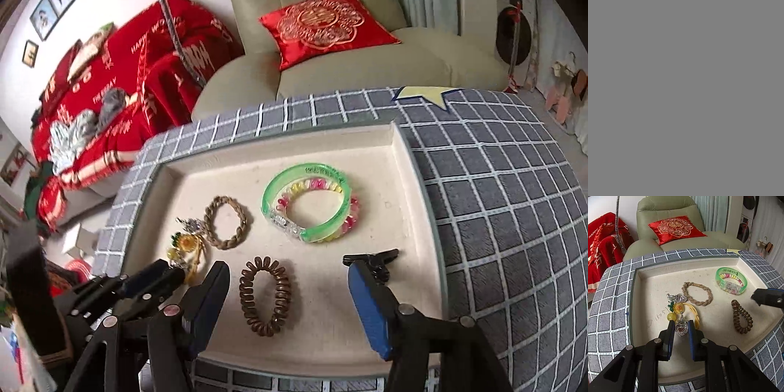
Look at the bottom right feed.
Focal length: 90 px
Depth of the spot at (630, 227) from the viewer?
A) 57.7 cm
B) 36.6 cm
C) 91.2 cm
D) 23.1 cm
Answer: C
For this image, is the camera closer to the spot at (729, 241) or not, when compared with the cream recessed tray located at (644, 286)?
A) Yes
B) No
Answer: B
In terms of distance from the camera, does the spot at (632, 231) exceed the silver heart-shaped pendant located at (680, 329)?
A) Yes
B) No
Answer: A
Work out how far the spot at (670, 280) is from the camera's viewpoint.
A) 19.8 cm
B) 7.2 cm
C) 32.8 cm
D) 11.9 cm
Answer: A
